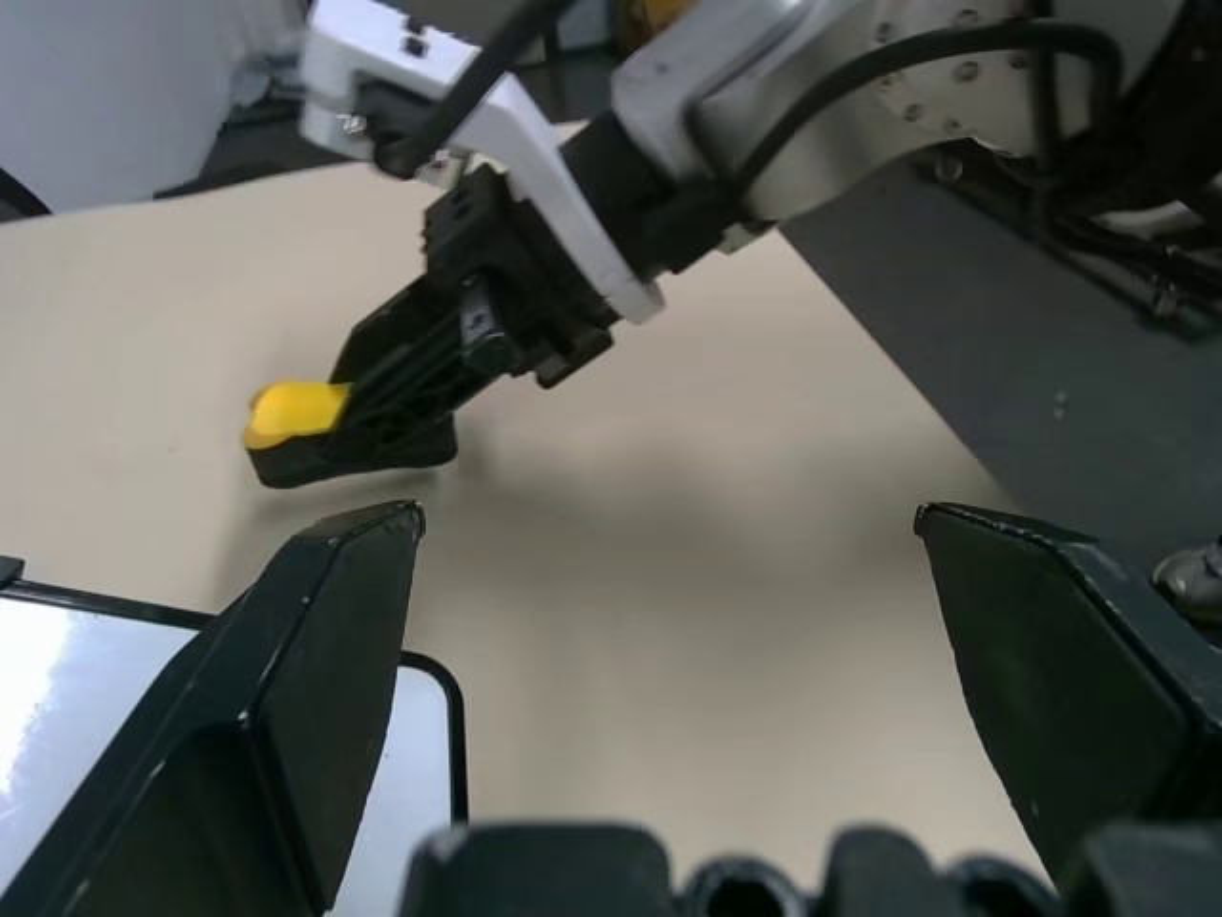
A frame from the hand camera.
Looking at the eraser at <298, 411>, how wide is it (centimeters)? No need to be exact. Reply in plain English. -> The eraser at <298, 411> has a width of 2 centimeters.
